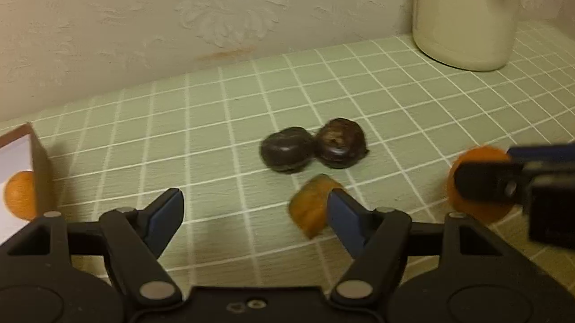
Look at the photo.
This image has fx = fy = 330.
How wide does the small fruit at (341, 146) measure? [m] 0.037
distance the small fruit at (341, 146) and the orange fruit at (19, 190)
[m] 0.241
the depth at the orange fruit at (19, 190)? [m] 0.199
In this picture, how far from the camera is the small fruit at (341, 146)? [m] 0.223
